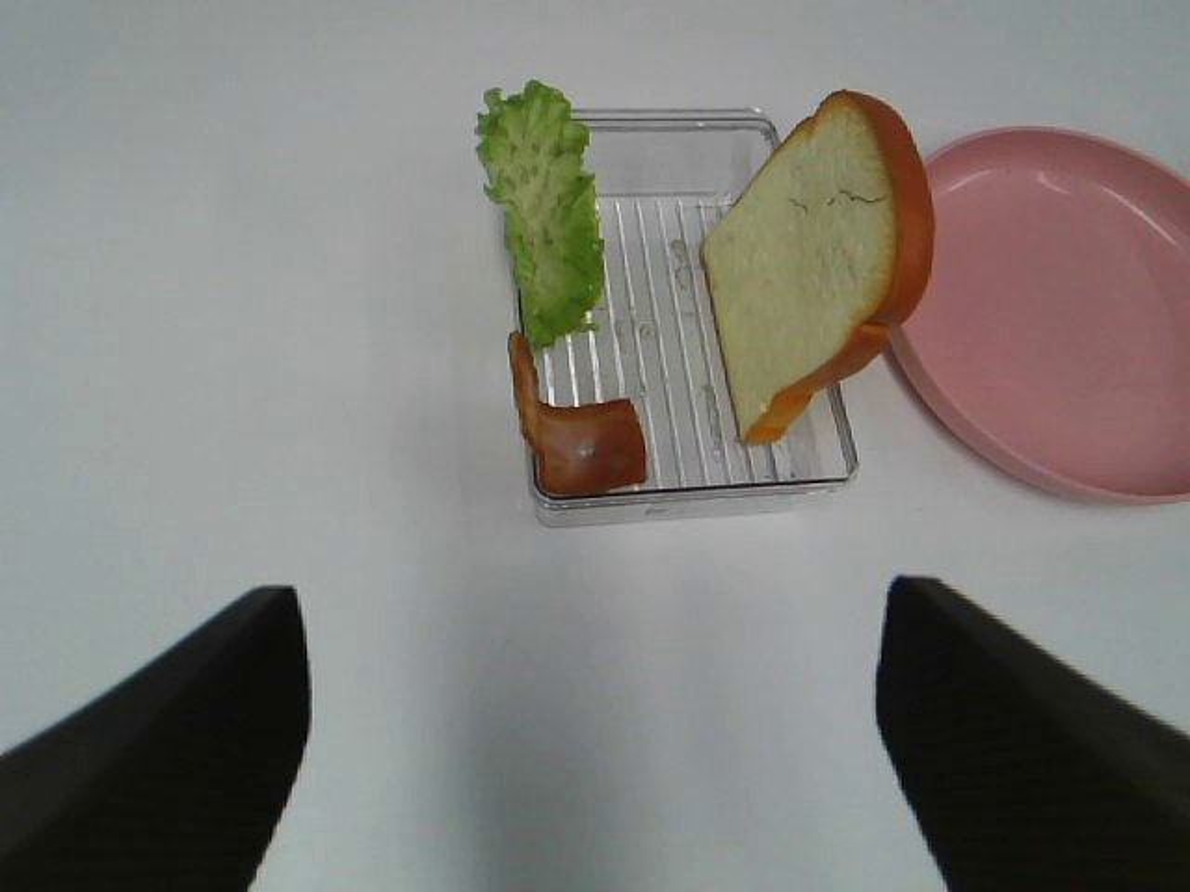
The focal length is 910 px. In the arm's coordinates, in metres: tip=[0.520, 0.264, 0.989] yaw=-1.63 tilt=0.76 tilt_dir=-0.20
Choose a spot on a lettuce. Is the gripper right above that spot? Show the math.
Lettuce: at (530, 138)
Going straight down, the gripper lands at: (487, 733)
Gap right in the picture ≈ 0.004 m
Gap up in the picture ≈ 0.242 m
Picture right, in the arm's axes = (cos(yaw), sin(yaw)) = (cos(-1.63), sin(-1.63)) = (-0.059, -0.998)
Picture up, in the arm's axes = (-sin(yaw), cos(yaw)) = (0.998, -0.059)
Move = gap right × picture right + gap up × picture up = 0.004 × (-0.059, -0.998) + 0.242 × (0.998, -0.059) = (0.241, -0.018) m
Goal = tip + move = (0.520, 0.264) + (0.241, -0.018) = (0.761, 0.246) m
Distance to move = √(0.241² + (-0.018)²) = 0.242 m
Lined up (within 0.02 m)? 0.242 ≥ 0.02, so no
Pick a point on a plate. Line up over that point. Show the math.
Plate: at (1044, 344)
Going straight down, the gripper lands at: (487, 733)
Gap right in the picture ≈ 0.268 m
Gap up in the picture ≈ 0.188 m
Picture right, in the arm's axes = (cos(yaw), sin(yaw)) = (cos(-1.63), sin(-1.63)) = (-0.059, -0.998)
Picture up, in the arm's axes = (-sin(yaw), cos(yaw)) = (0.998, -0.059)
Move = gap right × picture right + gap up × picture up = 0.268 × (-0.059, -0.998) + 0.188 × (0.998, -0.059) = (0.172, -0.279) m
Goal = tip + move = (0.520, 0.264) + (0.172, -0.279) = (0.692, -0.015) m
Distance to move = √(0.172² + (-0.279)²) = 0.328 m
Lined up before moving (within 0.02 m)? 0.328 ≥ 0.02, so no
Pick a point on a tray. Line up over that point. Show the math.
Tray: at (672, 168)
Going straight down, the gripper lands at: (487, 733)
Gap right in the picture ≈ 0.078 m
Gap up in the picture ≈ 0.268 m
Picture right, in the arm's axes = (cos(yaw), sin(yaw)) = (cos(-1.63), sin(-1.63)) = (-0.059, -0.998)
Picture up, in the arm's axes = (-sin(yaw), cos(yaw)) = (0.998, -0.059)
Move = gap right × picture right + gap up × picture up = 0.078 × (-0.059, -0.998) + 0.268 × (0.998, -0.059) = (0.263, -0.094) m
Goal = tip + move = (0.520, 0.264) + (0.263, -0.094) = (0.783, 0.170) m
Distance to move = √(0.263² + (-0.094)²) = 0.279 m
Lined up before moving (within 0.02 m)? 0.279 ≥ 0.02, so no
